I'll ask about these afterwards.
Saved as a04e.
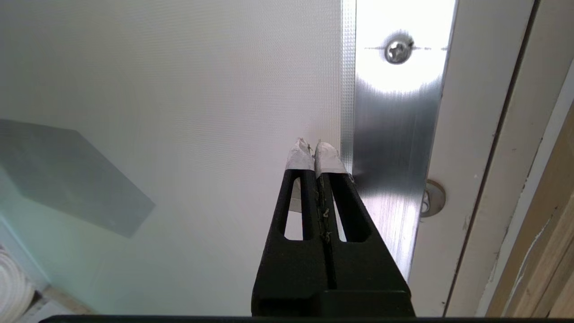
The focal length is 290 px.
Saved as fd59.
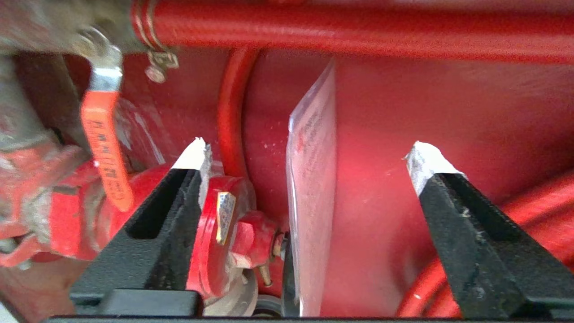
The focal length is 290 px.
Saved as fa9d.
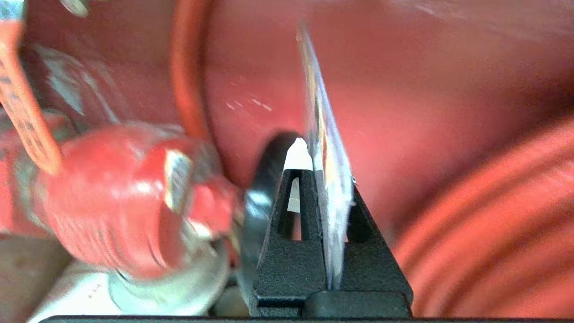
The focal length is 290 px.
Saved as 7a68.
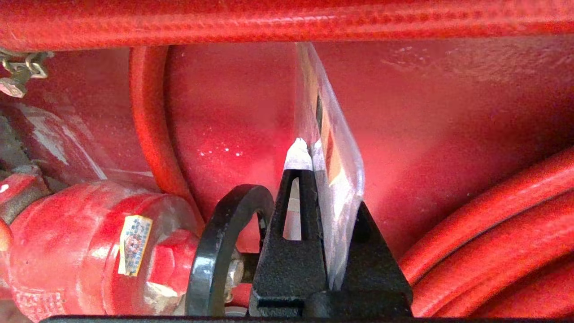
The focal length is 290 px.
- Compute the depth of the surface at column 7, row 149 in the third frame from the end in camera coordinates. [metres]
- ~0.213m
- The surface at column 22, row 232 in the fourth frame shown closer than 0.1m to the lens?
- nope
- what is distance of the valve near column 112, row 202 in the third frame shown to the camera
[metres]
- ~0.170m
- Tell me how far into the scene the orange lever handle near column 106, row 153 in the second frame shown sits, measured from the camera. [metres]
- ~0.159m
